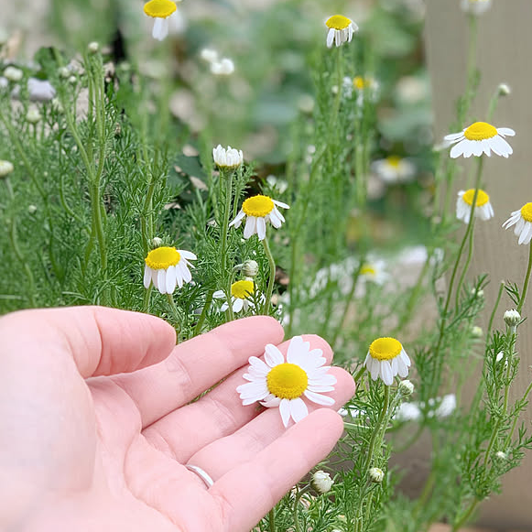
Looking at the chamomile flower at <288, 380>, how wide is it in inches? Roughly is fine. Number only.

1

